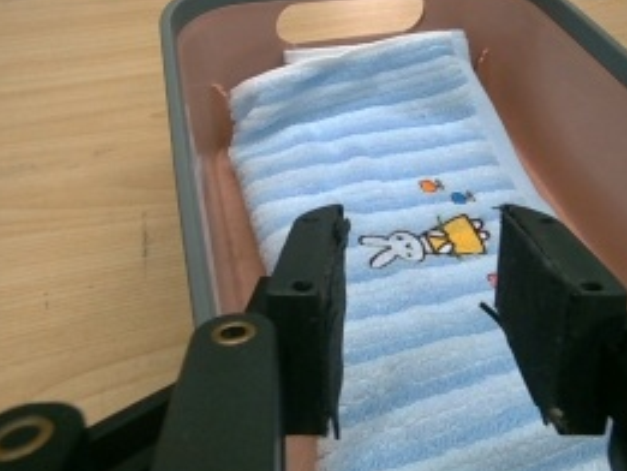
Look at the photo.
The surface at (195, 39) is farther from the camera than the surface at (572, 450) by 77 mm.
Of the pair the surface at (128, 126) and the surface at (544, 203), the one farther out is the surface at (128, 126).
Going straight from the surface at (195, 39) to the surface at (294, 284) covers 209 mm.
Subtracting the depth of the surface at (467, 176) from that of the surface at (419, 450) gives -82 mm.
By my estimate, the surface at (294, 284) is 78 mm from the camera.
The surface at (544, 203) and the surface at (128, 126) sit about 243 mm from each other.
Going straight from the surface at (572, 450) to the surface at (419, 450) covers 55 mm.
